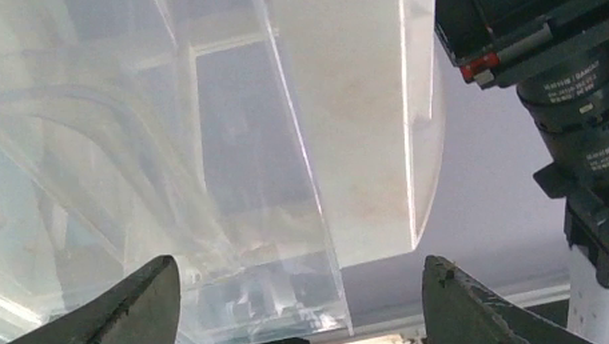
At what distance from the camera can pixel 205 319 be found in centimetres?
22.7

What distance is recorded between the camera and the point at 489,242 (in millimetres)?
812

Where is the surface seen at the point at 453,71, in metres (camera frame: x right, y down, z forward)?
(0.173, -0.116, 0.670)

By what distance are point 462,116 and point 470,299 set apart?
0.626 meters

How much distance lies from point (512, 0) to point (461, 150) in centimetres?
45.4

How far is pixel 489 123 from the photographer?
712 millimetres

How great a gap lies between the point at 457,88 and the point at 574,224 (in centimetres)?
31.6

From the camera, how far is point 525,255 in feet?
2.724

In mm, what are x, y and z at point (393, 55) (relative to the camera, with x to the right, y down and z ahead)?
(24, -32, 160)

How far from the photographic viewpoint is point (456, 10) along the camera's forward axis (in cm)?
29.6

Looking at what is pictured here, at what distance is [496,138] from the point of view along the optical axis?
0.724m

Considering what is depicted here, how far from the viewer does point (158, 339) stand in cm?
12.5

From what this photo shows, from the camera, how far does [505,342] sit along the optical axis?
88 millimetres

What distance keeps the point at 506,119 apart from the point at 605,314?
35.0cm

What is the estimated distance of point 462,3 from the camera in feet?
0.965

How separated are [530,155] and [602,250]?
39.0cm

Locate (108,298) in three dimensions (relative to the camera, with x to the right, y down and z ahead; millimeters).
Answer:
(-38, 25, 110)
